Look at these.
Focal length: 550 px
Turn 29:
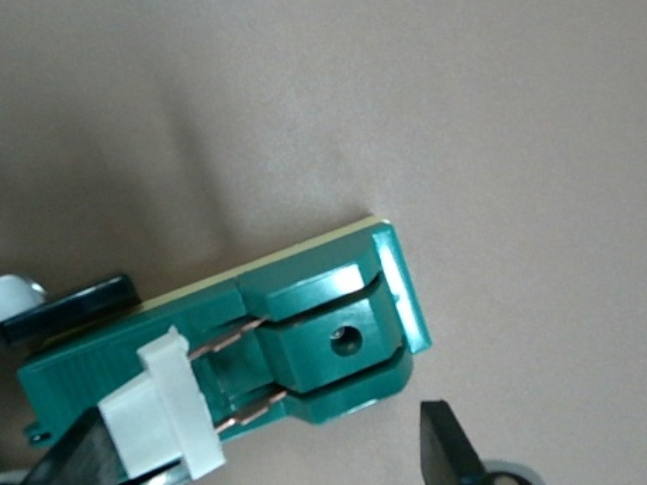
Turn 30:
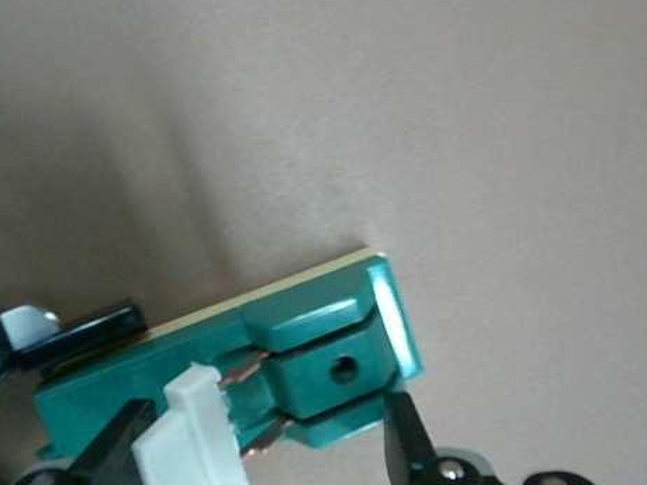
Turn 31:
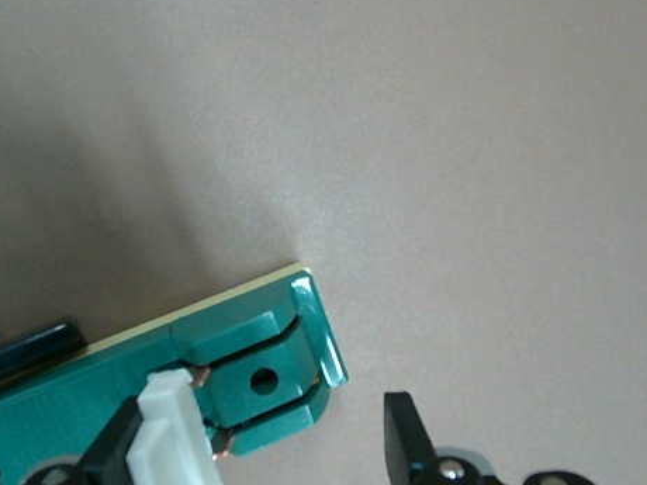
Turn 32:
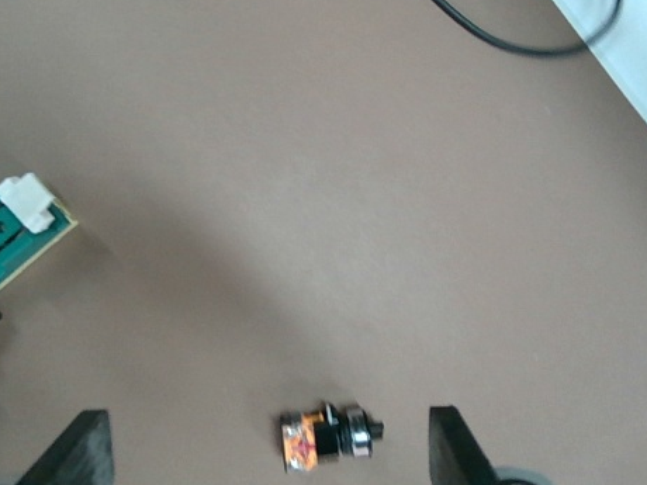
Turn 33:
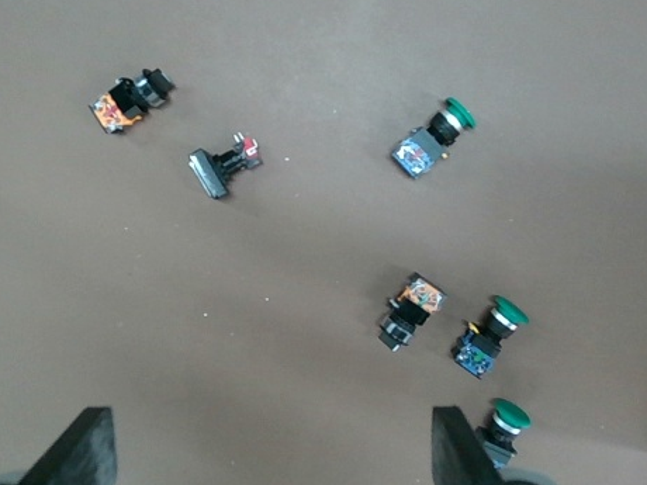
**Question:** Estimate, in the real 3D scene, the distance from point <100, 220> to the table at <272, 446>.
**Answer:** 304 millimeters

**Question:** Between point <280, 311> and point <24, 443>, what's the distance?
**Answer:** 332 millimeters

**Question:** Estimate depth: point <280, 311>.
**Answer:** 568 millimeters

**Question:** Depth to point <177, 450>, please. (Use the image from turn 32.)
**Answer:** 416 millimeters

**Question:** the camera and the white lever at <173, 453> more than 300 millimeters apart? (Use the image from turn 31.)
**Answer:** no

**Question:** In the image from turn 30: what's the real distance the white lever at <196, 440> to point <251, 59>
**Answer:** 126 millimeters

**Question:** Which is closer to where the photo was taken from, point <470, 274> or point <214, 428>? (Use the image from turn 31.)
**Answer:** point <214, 428>

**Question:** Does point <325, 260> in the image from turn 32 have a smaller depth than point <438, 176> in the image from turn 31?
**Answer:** no

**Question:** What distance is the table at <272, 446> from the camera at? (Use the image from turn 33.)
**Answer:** 595 millimeters

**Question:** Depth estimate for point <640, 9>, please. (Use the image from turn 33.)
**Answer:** 509 millimeters

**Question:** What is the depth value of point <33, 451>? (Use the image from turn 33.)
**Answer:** 604 millimeters

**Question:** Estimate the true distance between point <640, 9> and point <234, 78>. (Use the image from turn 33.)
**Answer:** 390 millimeters

